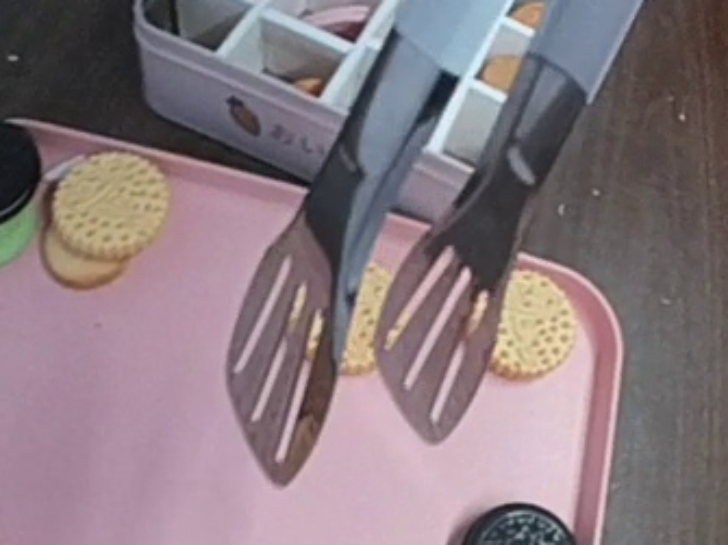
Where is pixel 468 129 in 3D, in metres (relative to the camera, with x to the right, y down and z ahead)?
(0.043, -0.061, 0.305)

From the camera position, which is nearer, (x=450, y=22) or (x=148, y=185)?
(x=450, y=22)

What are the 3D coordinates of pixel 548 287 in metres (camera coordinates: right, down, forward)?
(0.078, 0.006, 0.303)

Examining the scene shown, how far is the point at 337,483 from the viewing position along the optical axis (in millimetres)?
266

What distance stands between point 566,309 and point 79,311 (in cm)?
20.0

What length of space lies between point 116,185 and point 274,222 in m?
0.068

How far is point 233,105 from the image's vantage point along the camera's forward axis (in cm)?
29.4

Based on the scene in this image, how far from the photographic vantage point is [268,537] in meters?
0.254

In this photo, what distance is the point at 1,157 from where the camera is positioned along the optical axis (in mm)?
277

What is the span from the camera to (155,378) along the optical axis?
271 millimetres

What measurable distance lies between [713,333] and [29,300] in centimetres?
30.9

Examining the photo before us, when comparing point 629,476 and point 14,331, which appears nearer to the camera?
point 14,331

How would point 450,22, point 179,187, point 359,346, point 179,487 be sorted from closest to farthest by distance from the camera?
1. point 450,22
2. point 179,487
3. point 359,346
4. point 179,187

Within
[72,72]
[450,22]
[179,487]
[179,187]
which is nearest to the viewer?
[450,22]

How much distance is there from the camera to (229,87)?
283 millimetres

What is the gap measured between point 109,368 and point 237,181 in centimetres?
9.2

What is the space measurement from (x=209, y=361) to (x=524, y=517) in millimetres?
135

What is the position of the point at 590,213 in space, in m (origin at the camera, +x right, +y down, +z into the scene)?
(0.108, -0.030, 0.341)

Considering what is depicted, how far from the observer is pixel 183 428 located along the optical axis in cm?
26.5

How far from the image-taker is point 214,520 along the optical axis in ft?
0.831

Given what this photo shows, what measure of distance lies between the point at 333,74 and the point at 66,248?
132 millimetres

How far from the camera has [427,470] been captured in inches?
10.78

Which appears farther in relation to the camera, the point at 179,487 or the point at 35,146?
the point at 35,146
